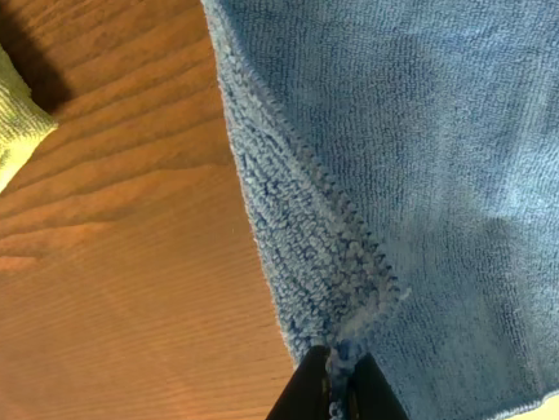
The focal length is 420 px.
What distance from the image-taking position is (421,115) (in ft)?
0.56

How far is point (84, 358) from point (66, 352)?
0.01 m

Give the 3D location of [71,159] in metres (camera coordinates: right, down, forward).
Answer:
(-0.114, -0.028, 0.249)

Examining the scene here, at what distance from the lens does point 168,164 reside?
0.23m

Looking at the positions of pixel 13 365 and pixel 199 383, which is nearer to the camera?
pixel 199 383

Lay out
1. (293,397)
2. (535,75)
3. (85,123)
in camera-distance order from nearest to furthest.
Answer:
(293,397)
(535,75)
(85,123)

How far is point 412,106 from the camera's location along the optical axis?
172 millimetres

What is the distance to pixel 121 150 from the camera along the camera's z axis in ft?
0.77

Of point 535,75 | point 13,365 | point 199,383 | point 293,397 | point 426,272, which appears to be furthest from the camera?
point 13,365

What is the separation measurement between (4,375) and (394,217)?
36.4cm

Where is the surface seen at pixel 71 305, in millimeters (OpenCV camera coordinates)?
(-142, 66, 307)

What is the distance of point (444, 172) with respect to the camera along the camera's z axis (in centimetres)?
17.8

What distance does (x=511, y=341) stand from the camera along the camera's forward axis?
199 mm

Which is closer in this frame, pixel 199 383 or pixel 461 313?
pixel 461 313

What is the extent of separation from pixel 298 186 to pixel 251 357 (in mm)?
192

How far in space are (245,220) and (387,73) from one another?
105mm

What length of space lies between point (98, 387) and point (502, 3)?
0.37m

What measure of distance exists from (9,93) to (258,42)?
0.389 feet

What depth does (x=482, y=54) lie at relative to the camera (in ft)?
0.51

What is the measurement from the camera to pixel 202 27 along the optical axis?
0.19m

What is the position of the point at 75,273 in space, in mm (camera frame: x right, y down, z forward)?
(-132, 42, 291)

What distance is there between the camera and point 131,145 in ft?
0.76

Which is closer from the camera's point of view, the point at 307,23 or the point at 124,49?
the point at 307,23
